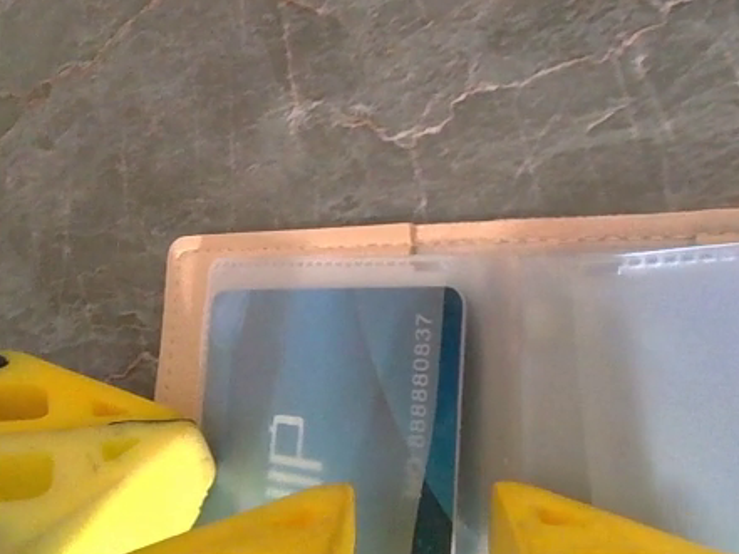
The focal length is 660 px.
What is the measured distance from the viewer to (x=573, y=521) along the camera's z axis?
0.077 meters

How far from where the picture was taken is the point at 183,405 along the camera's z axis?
0.444 feet

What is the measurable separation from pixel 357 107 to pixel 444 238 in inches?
1.21

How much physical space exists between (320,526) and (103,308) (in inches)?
3.83

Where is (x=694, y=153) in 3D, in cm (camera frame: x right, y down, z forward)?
(4.5, -1.7, 8.6)

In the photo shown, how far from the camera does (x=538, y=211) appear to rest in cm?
9.8

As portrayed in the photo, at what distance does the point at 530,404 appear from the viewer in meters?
0.096

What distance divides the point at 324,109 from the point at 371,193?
0.020 meters

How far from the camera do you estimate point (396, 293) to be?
10.8 cm

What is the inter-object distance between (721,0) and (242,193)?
0.090 meters

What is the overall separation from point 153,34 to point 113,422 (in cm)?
9.0

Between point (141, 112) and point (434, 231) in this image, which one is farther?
point (141, 112)

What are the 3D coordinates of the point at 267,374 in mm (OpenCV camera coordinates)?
(-18, 17, 120)

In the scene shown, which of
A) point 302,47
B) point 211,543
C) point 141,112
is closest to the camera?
point 211,543

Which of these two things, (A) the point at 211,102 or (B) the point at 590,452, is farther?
(A) the point at 211,102

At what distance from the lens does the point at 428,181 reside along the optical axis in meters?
0.109

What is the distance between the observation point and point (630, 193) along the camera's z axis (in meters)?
0.091

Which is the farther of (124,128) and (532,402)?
(124,128)

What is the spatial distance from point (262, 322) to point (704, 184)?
7.8 cm

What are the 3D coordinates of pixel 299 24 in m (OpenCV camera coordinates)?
(-0.014, -0.049, 0.128)

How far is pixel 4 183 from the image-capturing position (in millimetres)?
182

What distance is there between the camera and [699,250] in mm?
84

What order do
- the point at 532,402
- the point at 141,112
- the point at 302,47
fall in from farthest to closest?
the point at 141,112 → the point at 302,47 → the point at 532,402
